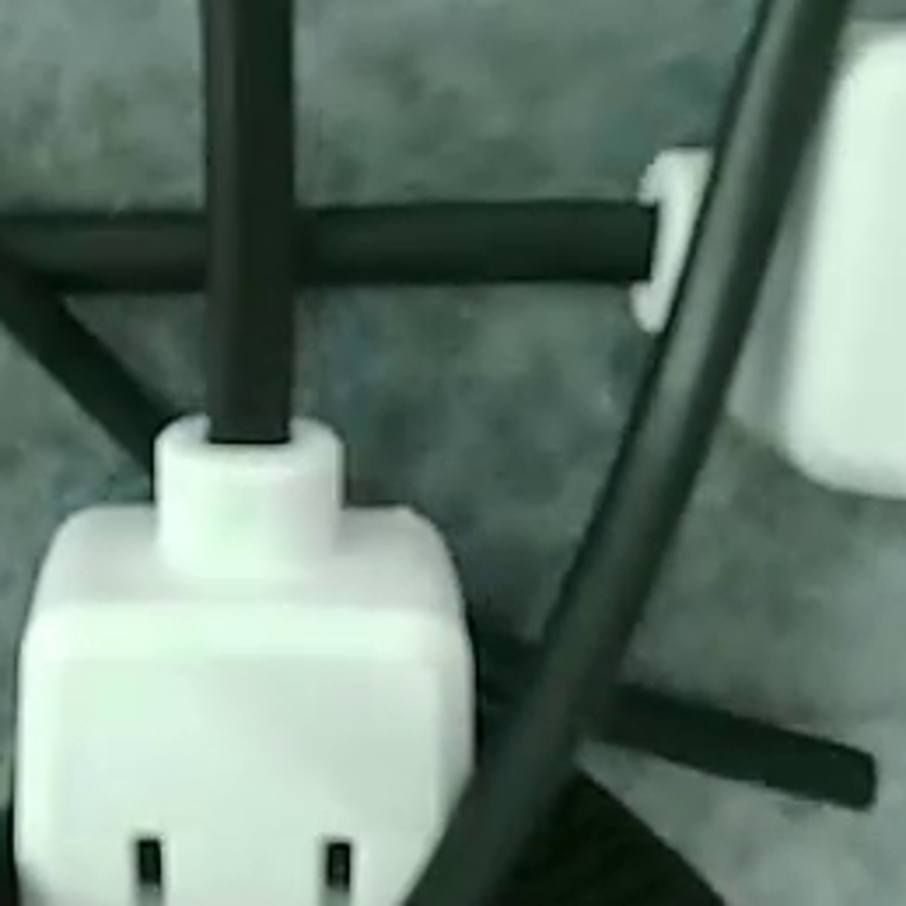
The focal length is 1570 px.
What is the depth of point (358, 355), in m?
0.113
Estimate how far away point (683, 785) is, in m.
0.126
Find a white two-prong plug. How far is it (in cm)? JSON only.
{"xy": [243, 764], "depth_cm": 9.8}
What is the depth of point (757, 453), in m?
0.118
